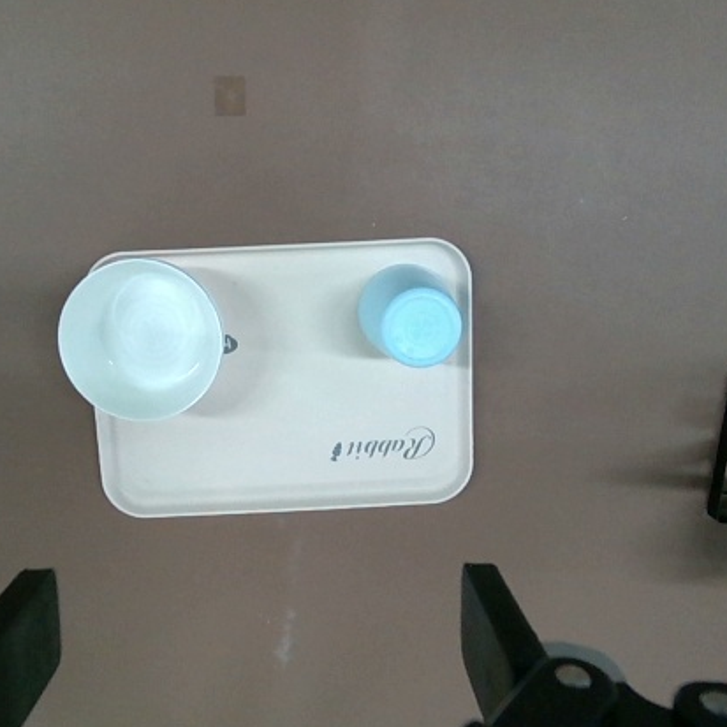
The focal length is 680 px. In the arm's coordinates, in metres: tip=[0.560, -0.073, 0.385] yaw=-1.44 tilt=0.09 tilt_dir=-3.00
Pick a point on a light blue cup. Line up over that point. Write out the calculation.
Light blue cup: pixel (409, 312)
Going straight down, the gripper lands at: (293, 313)
Error right in the picture ~ 0.078 m
Error up in the picture ~ 0.015 m
Picture right, in the arm's axes = (cos(yaw), sin(yaw)) = (cos(-1.44), sin(-1.44)) = (0.130, -0.991)
Picture up, in the arm's axes = (-sin(yaw), cos(yaw)) = (0.991, 0.130)
Move = error right * picture right + error up * picture up = 0.078 * (0.130, -0.991) + 0.015 * (0.991, 0.130) = (0.025, -0.075) m
Target = tip + move = (0.560, -0.073) + (0.025, -0.075) = (0.585, -0.148) m
Length of the move = sqrt(0.025**2 + (-0.075)**2) = 0.079 m
Lined up to begin with (within 0.02 m)? 0.079 >= 0.02, so no
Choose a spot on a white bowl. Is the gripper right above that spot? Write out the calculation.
White bowl: pixel (138, 323)
Going straight down, the gripper lands at: (293, 313)
Error right in the picture ~ -0.120 m
Error up in the picture ~ -0.002 m
Picture right, in the arm's axes = (cos(yaw), sin(yaw)) = (cos(-1.44), sin(-1.44)) = (0.130, -0.991)
Picture up, in the arm's axes = (-sin(yaw), cos(yaw)) = (0.991, 0.130)
Move = error right * picture right + error up * picture up = -0.120 * (0.130, -0.991) + (-0.002) * (0.991, 0.130) = (-0.018, 0.119) m
Target = tip + move = (0.560, -0.073) + (-0.018, 0.119) = (0.542, 0.046) m
Length of the move = sqrt((-0.018)**2 + 0.119**2) = 0.120 m
Lined up (within 0.02 m)? 0.120 >= 0.02, so no
